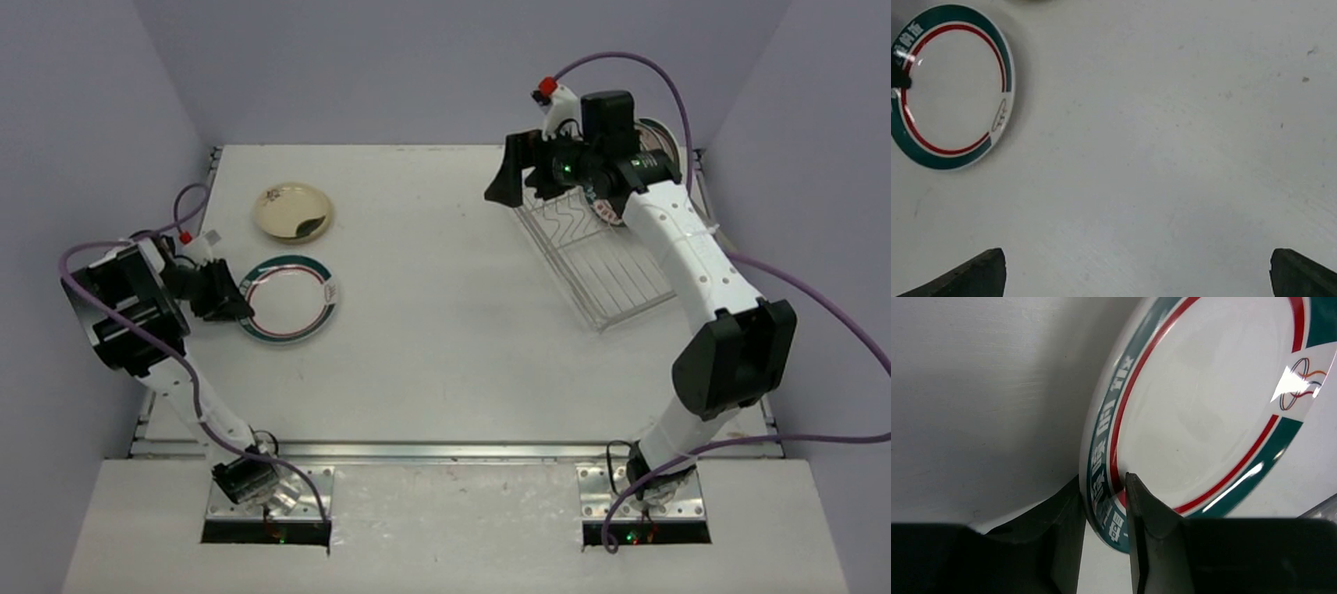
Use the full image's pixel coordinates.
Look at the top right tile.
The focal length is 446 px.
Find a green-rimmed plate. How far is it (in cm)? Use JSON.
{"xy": [950, 86], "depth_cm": 55.9}
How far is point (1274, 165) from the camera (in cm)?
40.1
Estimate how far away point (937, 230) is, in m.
0.535
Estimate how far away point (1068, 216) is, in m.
0.471
